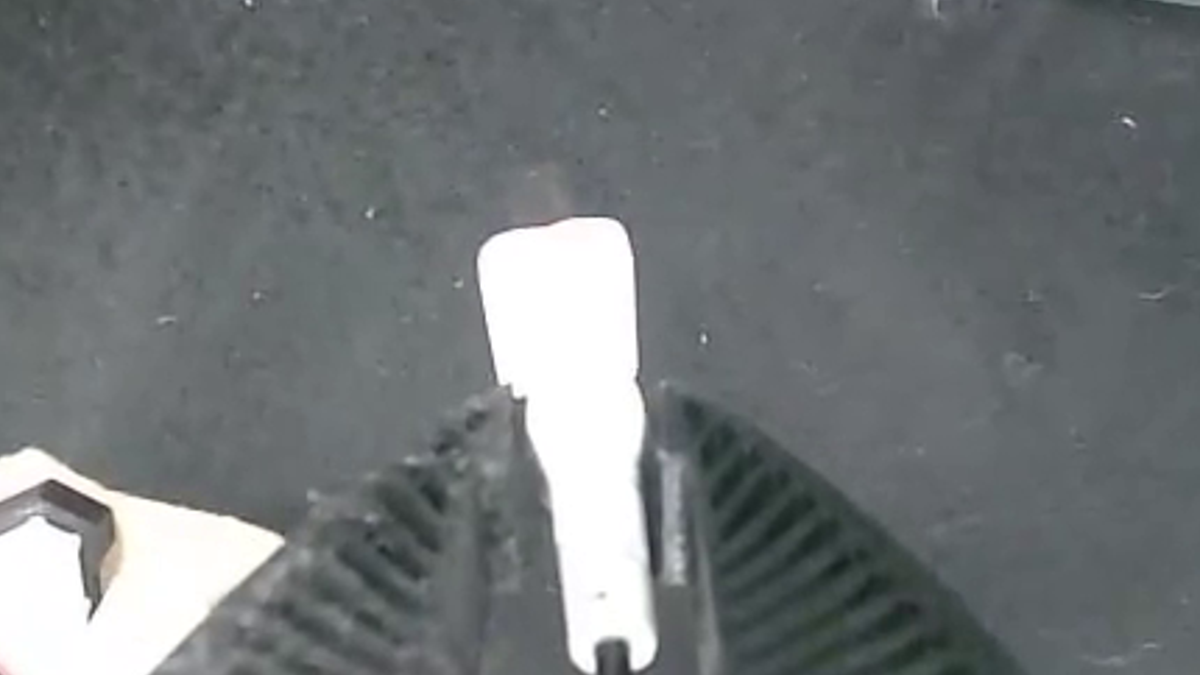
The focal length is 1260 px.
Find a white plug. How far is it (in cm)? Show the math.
Location: (562, 305)
Edge pixels: (551, 227), (600, 639)
Size in pixels = √((600 - 551)² + (639 - 227)²) = 415 px
Physical size ≈ 4.2 cm
Depth = focal length × physical size / size in pixels = 1260 × 4.2 / 415 = 12.8 cm
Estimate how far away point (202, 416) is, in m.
0.24
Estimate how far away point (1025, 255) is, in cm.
23.3
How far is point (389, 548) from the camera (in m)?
0.11
